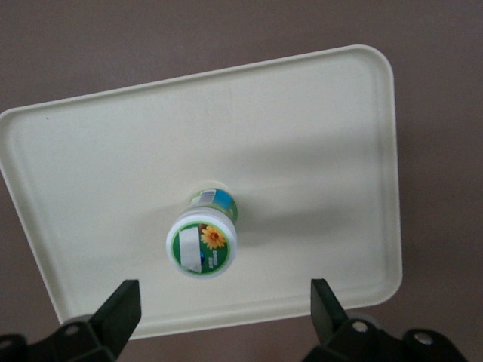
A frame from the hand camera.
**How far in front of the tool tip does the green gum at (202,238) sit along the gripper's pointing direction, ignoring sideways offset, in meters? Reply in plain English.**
The approach depth from the fingertips to the green gum at (202,238) is about 0.066 meters.

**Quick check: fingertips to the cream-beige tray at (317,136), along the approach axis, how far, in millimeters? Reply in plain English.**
Along the tool axis, the cream-beige tray at (317,136) sits beyond the tool tip by 142 millimeters.

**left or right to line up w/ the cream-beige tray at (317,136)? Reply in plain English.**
The cream-beige tray at (317,136) lies to the gripper's right.

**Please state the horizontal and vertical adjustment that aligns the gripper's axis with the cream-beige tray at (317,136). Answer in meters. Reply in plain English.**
The in-plane displacement from the gripper axis to the cream-beige tray at (317,136) amounts to 0.080 meters to the right and 0.080 meters up.

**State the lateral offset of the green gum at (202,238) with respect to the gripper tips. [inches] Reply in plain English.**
Compared with the fingertips, the green gum at (202,238) sits off to the side by 0.9 inches to the left.

